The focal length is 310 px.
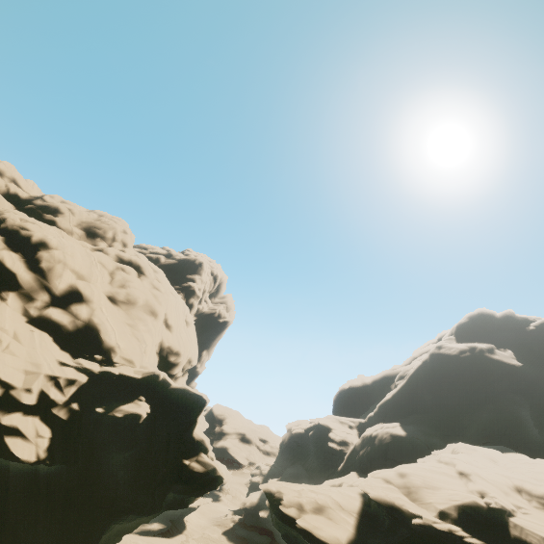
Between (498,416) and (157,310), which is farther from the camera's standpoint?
(498,416)

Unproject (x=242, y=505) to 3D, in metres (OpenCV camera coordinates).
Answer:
(-5.01, 39.17, 50.30)

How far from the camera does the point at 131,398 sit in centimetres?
1844

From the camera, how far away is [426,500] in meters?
21.1

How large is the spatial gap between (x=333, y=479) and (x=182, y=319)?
33.2m

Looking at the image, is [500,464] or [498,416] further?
[498,416]

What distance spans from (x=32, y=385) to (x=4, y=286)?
9628mm

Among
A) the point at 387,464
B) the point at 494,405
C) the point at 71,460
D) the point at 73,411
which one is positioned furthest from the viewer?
the point at 494,405

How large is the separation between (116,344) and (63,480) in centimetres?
815

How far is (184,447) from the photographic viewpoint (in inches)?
745

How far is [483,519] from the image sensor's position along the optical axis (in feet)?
62.8

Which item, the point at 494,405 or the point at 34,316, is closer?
the point at 34,316

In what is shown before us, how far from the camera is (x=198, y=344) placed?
206ft

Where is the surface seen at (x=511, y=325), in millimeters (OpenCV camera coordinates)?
(50935, 11624, 65455)

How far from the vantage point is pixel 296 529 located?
23.0 meters

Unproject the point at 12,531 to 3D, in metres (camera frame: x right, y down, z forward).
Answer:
(-12.13, 12.15, 13.96)

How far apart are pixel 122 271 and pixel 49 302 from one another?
936cm

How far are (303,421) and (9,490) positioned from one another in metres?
64.0

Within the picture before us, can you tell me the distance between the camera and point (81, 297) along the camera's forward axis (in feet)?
78.9

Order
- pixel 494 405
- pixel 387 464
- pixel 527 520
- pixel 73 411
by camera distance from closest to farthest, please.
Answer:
pixel 73 411
pixel 527 520
pixel 387 464
pixel 494 405

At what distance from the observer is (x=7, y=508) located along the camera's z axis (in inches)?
567

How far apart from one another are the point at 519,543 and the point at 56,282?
34885 mm

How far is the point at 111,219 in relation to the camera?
42.5 m
